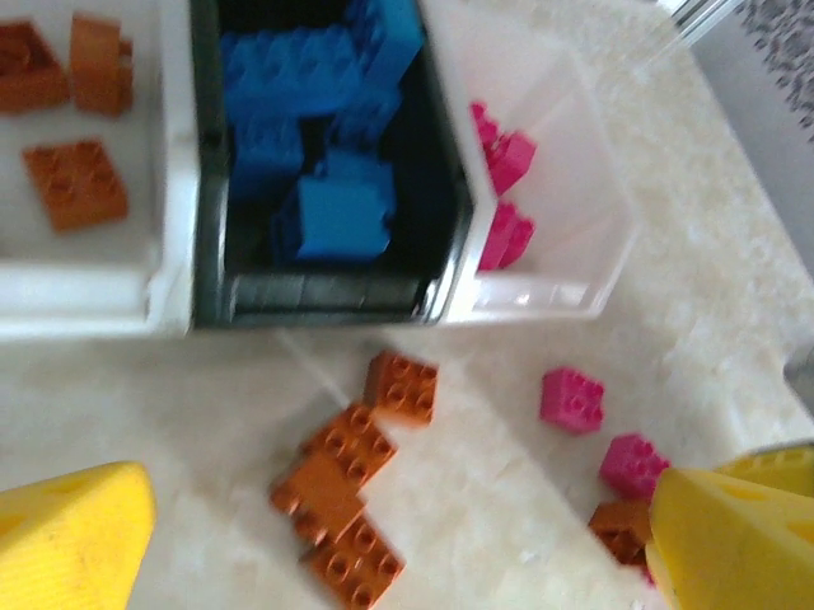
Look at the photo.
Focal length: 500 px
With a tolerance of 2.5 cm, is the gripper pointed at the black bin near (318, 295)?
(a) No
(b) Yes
(a)
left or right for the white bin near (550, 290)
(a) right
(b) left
(a)
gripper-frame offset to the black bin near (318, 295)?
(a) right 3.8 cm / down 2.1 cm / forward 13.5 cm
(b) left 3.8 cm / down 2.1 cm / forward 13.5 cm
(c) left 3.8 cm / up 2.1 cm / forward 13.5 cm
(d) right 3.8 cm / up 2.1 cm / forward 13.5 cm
(b)
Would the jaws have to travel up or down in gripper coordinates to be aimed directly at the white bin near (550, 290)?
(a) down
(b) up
(a)
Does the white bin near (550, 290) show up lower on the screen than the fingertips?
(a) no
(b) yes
(a)
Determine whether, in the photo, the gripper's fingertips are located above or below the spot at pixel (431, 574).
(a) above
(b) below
(a)
